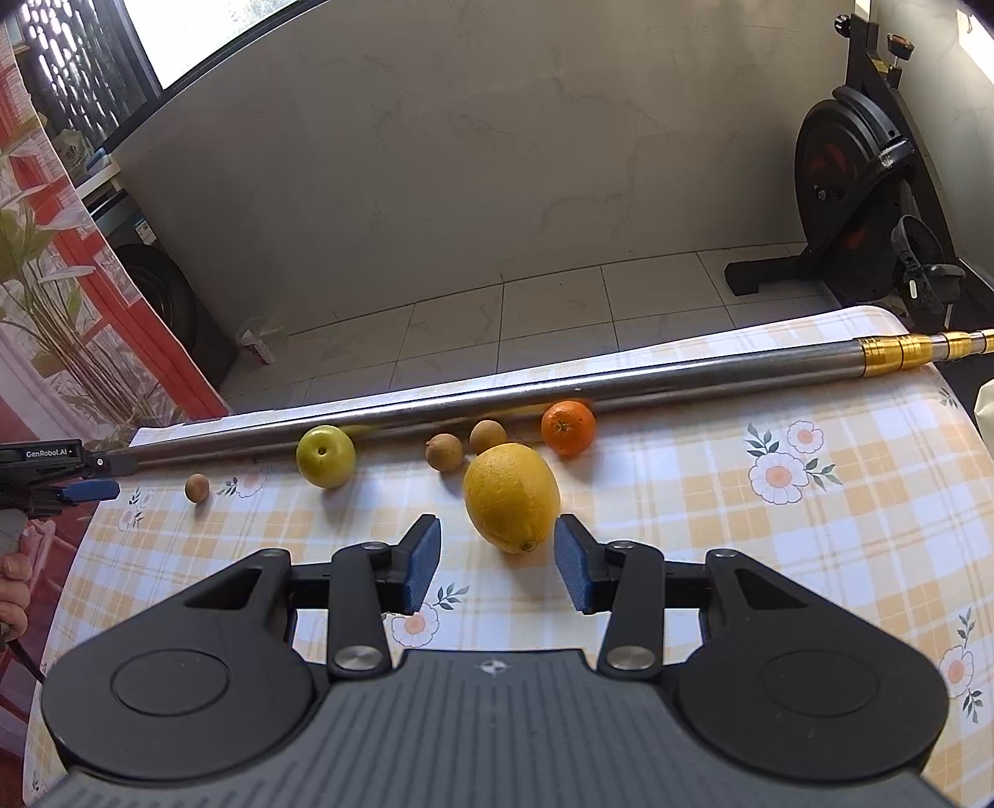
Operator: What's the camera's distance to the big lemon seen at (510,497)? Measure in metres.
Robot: 0.242 m
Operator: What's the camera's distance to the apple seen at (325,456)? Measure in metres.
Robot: 0.323 m
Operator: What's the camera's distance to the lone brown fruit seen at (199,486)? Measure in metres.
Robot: 0.376 m
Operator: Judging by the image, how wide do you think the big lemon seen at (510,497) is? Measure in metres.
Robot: 0.052 m
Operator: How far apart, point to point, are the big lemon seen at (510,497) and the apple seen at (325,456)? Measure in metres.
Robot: 0.155 m
